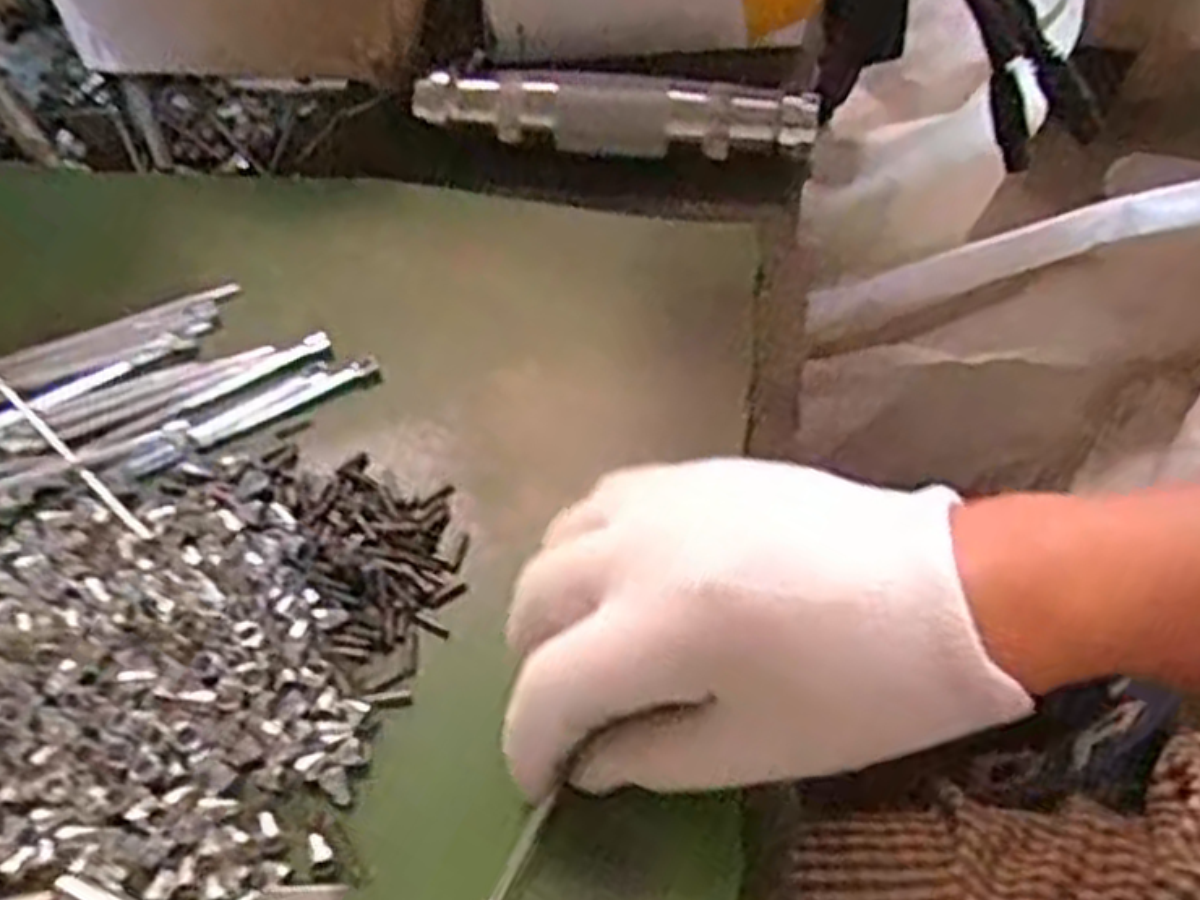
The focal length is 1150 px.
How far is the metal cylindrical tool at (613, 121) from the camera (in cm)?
40.7
